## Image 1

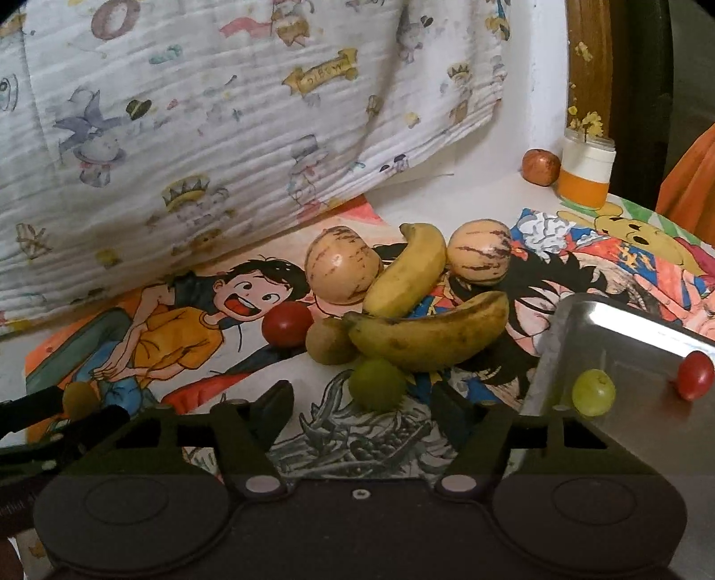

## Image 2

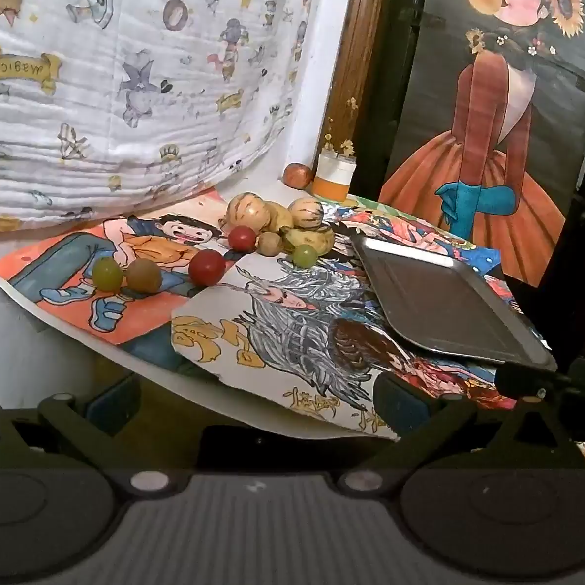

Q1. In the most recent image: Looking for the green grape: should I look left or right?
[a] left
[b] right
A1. a

